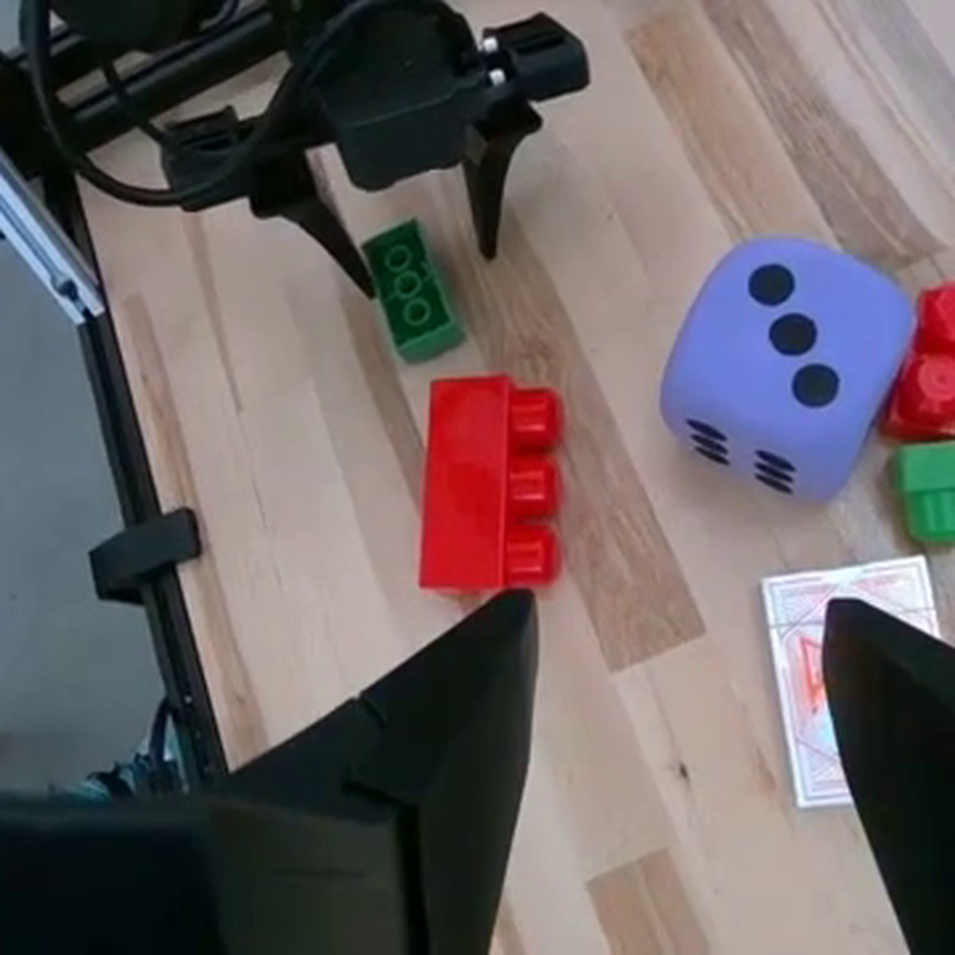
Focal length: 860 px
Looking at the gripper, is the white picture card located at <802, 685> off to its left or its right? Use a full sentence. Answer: With respect to the fingers, the white picture card located at <802, 685> is located on the right.
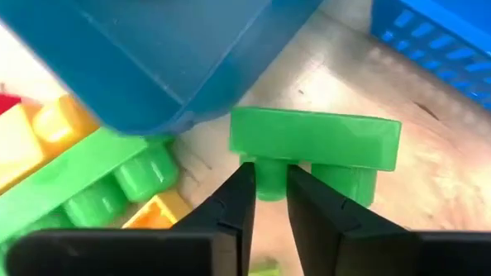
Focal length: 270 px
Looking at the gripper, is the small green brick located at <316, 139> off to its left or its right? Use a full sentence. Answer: With respect to the fingers, the small green brick located at <316, 139> is located on the right.
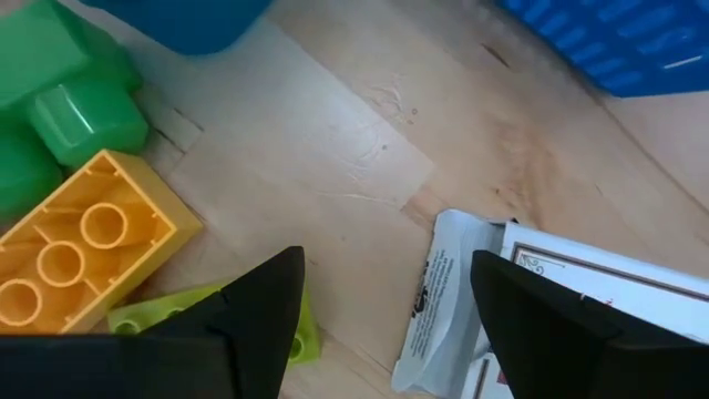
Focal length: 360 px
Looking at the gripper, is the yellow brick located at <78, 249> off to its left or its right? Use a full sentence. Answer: With respect to the fingers, the yellow brick located at <78, 249> is located on the left.
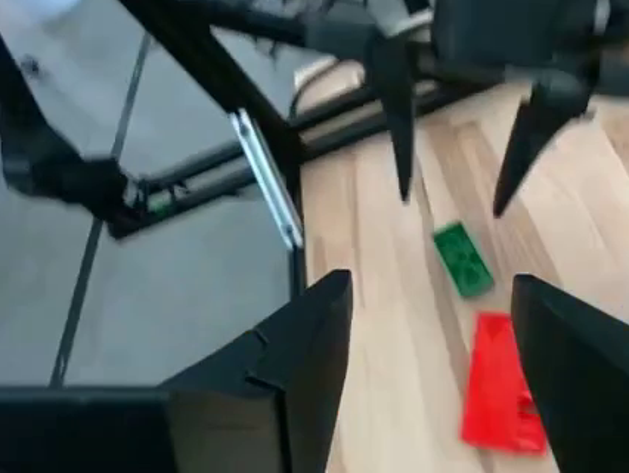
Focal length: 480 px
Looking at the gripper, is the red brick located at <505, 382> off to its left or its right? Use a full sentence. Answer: With respect to the fingers, the red brick located at <505, 382> is located on the right.
